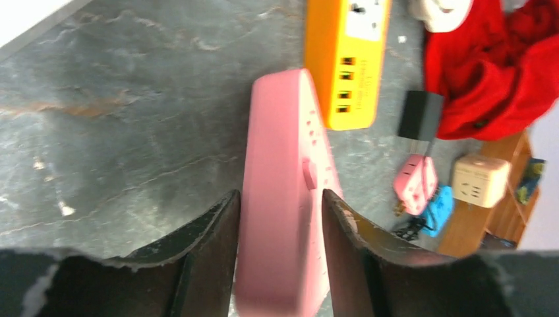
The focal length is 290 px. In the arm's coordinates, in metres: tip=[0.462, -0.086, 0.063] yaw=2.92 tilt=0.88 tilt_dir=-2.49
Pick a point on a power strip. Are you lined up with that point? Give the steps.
Power strip: pixel (346, 22)
Where the gripper would land if lowered vertically: (280, 195)
Error right in the picture ≈ 0.064 m
Error up in the picture ≈ 0.093 m
Picture right, in the arm's axes = (cos(yaw), sin(yaw)) = (cos(2.92), sin(2.92)) = (-0.976, 0.220)
Picture up, in the arm's axes = (-sin(yaw), cos(yaw)) = (-0.220, -0.976)
Move = error right * picture right + error up * picture up = 0.064 * (-0.976, 0.220) + 0.093 * (-0.220, -0.976) = (-0.083, -0.077) m
Goal = tip + move = (0.462, -0.086) + (-0.083, -0.077) = (0.379, -0.163) m
Length of the move = sqrt((-0.083)^2 + (-0.077)^2) = 0.113 m
Lined up (within 0.02 m)? 0.113 >= 0.02, so no
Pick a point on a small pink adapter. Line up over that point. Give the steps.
Small pink adapter: pixel (408, 181)
Where the gripper would land if lowered vertically: (280, 195)
Error right in the picture ≈ 0.203 m
Error up in the picture ≈ -0.046 m, ignoring height (the point only appears above the landing spot because of the viewpoint)
Picture right, in the arm's axes = (cos(yaw), sin(yaw)) = (cos(2.92), sin(2.92)) = (-0.976, 0.220)
Picture up, in the arm's axes = (-sin(yaw), cos(yaw)) = (-0.220, -0.976)
Move = error right * picture right + error up * picture up = 0.203 * (-0.976, 0.220) + (-0.046) * (-0.220, -0.976) = (-0.188, 0.090) m
Goal = tip + move = (0.462, -0.086) + (-0.188, 0.090) = (0.274, 0.004) m
Length of the move = sqrt((-0.188)^2 + 0.090^2) = 0.208 m
Already lined up (within 0.02 m)? 0.208 >= 0.02, so no
